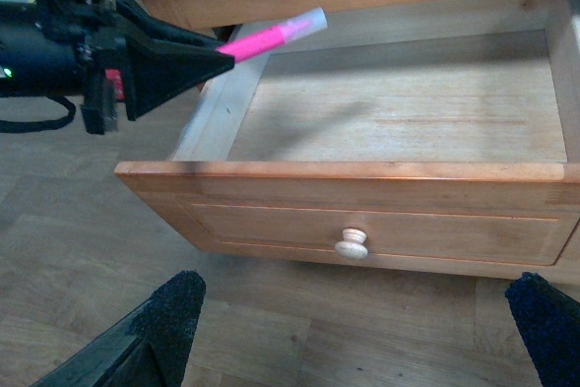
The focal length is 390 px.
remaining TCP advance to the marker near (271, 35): 23 cm
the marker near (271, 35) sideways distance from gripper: left 4 cm
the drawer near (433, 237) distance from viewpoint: 29 cm
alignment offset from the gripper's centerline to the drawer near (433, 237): right 8 cm; down 11 cm
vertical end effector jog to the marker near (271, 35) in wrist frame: up 3 cm
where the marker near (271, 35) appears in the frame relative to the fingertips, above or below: above
